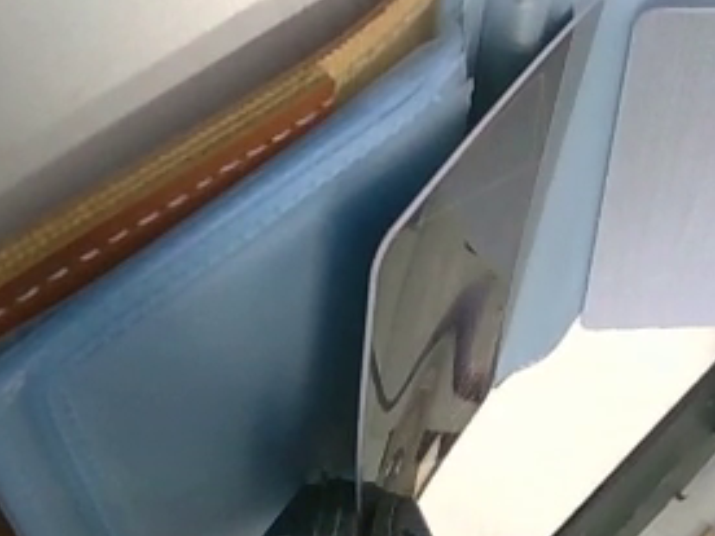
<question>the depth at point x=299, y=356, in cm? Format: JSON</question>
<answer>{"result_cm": 11.7}</answer>
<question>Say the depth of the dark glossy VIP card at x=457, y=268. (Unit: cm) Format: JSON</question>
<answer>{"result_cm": 13.5}</answer>
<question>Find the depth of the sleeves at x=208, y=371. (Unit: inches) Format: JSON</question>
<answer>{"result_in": 4.1}</answer>
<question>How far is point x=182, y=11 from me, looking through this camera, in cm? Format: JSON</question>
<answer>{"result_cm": 8.8}</answer>
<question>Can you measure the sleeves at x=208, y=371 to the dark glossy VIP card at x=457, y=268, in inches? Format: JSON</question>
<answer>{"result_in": 1.7}</answer>
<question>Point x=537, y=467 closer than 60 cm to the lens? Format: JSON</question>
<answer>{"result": true}</answer>
